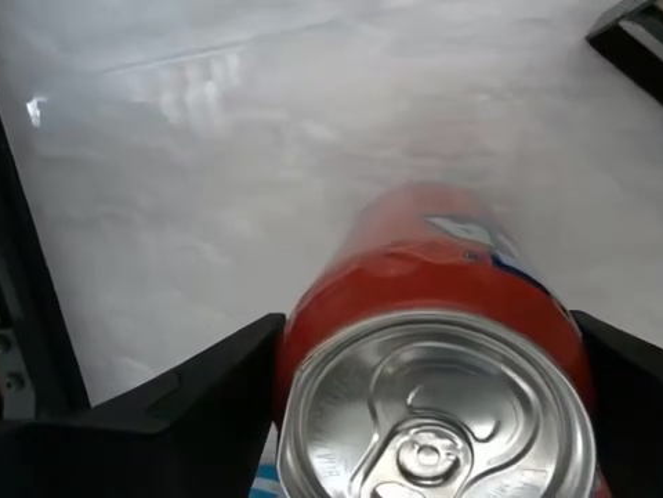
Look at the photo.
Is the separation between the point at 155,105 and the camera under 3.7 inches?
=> Nope
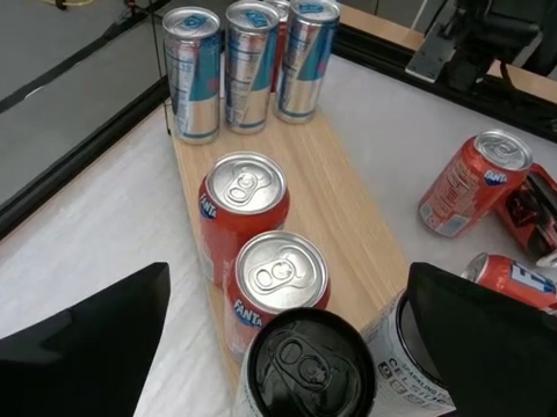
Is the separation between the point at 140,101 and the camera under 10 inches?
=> Nope
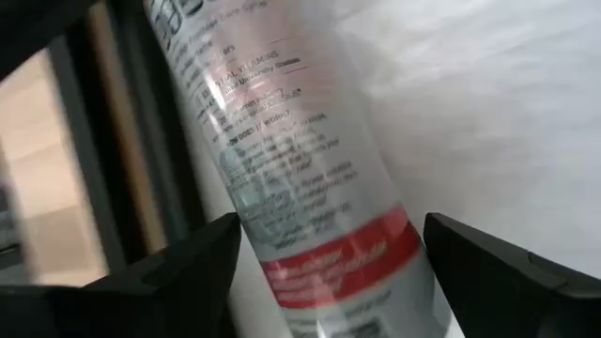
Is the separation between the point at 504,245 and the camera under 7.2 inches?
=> Yep
